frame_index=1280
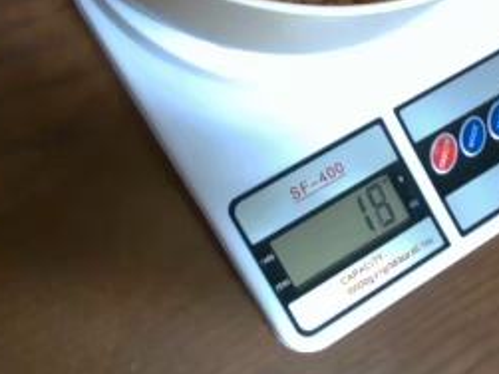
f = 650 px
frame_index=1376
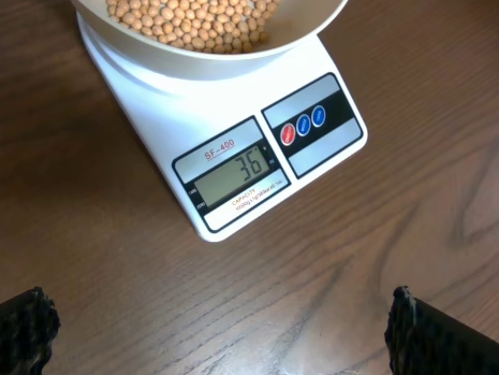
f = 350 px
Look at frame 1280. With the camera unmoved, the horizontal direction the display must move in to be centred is left.
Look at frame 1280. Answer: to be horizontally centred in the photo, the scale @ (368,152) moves left.
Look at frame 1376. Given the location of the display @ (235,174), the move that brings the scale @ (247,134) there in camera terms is 0.8 cm left, 2.8 cm down and 0.3 cm back.
